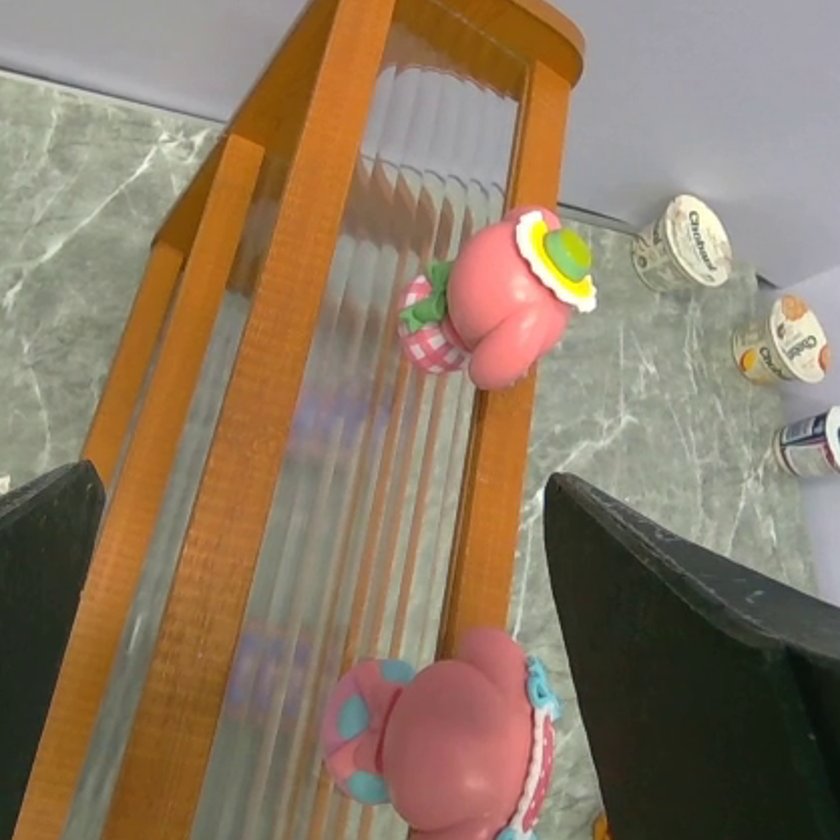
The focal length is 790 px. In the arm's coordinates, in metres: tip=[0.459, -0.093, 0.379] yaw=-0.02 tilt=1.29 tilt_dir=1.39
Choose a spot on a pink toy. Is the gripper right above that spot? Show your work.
Pink toy: at (447, 742)
Spot straight below the gripper: (196, 537)
Gap right in the picture: about 0.046 m
Gap up in the picture: about -0.047 m
Picture right, in the arm's axes = (cos(yaw), sin(yaw)) = (cos(-0.02), sin(-0.02)) = (1.000, -0.020)
Picture up, in the arm's axes = (-sin(yaw), cos(yaw)) = (0.020, 1.000)
Move = gap right * picture right + gap up * picture up = 0.046 * (1.000, -0.020) + (-0.047) * (0.020, 1.000) = (0.045, -0.048) m
New position = tip + move = (0.459, -0.093) + (0.045, -0.048) = (0.504, -0.141) m
Distance to move = sqrt(0.045^2 + (-0.048)^2) = 0.066 m
Lined up (within 0.02 m)? 0.066 >= 0.02, so no
